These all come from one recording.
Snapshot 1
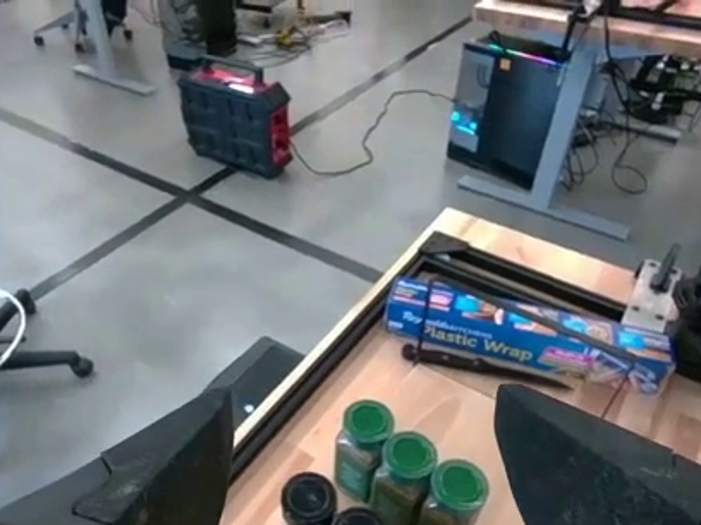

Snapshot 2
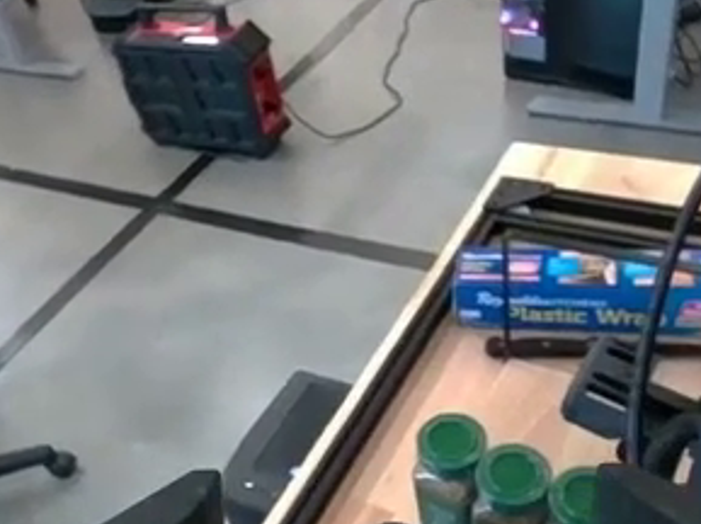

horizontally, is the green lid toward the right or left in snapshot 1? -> right
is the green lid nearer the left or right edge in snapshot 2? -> right
